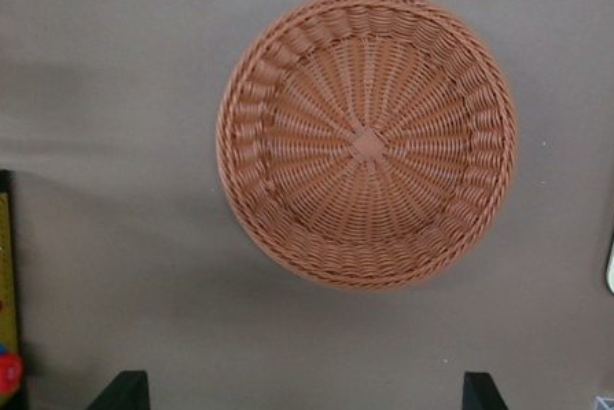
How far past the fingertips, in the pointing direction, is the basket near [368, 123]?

42.2 cm

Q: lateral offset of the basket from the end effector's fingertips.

right by 3.5 cm

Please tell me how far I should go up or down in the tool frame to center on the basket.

up by 7.5 cm

